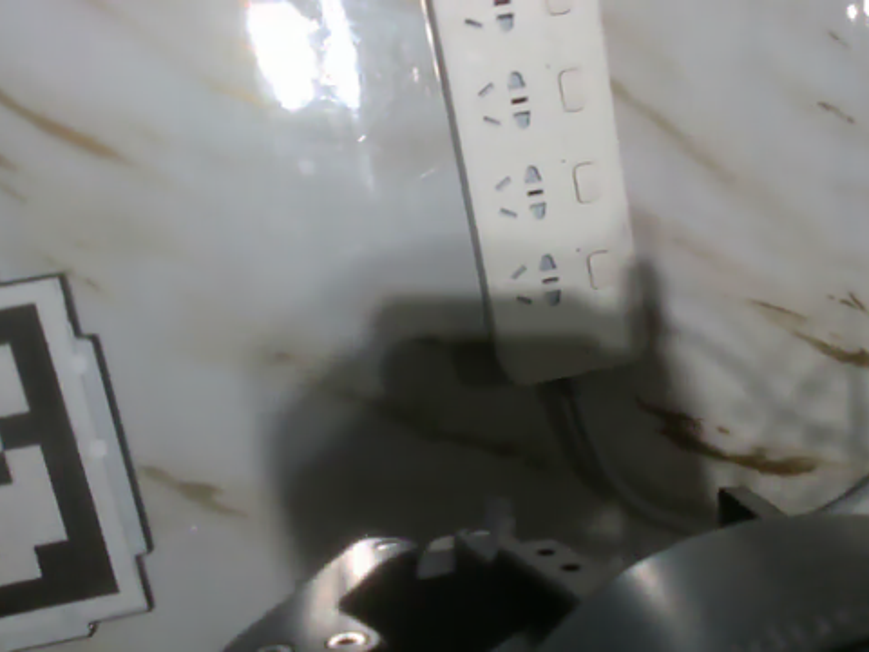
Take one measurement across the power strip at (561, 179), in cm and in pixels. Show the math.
Real span ≈ 7.4 cm
Edge pixels: (468, 193), (622, 171)
Span in pixels = sqrt((622 - 468)^2 + (193 - 171)^2) = 156 px
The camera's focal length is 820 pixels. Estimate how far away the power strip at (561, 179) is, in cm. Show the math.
Distance = focal length * real span / span in pixels = 820 * 7.4 / 156 = 38.9 cm
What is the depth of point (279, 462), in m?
0.418
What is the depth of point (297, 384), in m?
0.412
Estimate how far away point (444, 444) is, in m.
0.427
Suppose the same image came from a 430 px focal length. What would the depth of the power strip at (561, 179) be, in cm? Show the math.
Distance = focal length * real span / span in pixels = 430 * 7.4 / 156 = 20.4 cm
